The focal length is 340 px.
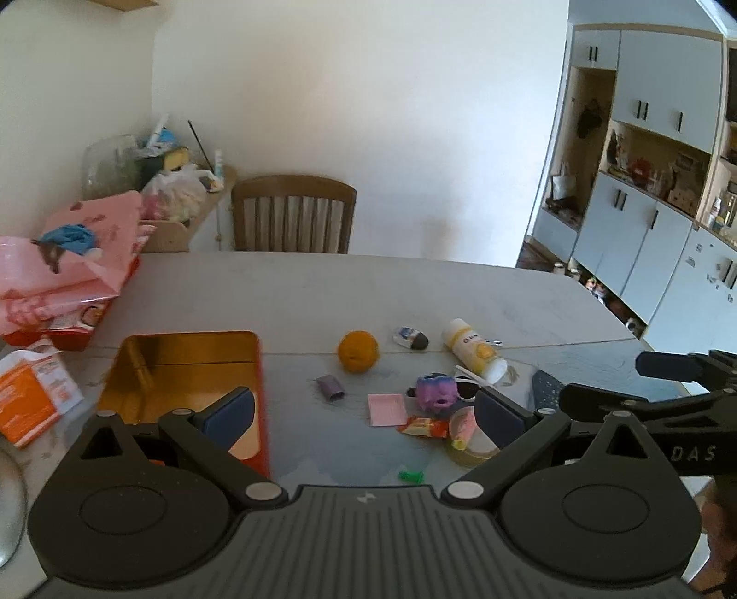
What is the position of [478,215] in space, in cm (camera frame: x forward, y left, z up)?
(141.6, -49.3, 39.9)

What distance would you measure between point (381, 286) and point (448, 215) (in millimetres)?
889

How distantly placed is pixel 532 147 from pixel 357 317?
4.054 feet

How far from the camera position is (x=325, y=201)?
3.994 feet

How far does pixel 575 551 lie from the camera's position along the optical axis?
0.118 feet

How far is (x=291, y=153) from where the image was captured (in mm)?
1157

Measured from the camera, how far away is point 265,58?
931 millimetres

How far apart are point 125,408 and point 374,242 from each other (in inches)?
47.45

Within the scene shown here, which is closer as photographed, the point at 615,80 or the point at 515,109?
the point at 515,109

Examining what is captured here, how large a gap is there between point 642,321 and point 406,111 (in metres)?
2.112

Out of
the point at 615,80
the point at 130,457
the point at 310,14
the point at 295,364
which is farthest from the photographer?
the point at 615,80

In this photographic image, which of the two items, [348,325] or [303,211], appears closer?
[348,325]

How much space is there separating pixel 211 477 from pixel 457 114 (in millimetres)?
1389

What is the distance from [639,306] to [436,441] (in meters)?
2.334

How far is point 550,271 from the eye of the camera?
2.638 meters

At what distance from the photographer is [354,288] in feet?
2.052

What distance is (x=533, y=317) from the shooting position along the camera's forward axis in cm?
61.8

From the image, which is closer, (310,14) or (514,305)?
(514,305)

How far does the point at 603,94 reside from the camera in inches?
81.74

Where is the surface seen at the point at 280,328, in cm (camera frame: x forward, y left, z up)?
(51.0, 12.9, -3.2)

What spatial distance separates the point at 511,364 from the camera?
1.640 feet

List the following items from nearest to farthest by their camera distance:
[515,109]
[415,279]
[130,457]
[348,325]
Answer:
[130,457] → [348,325] → [415,279] → [515,109]

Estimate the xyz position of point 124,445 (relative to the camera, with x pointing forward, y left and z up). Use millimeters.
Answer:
(68, 62, -36)
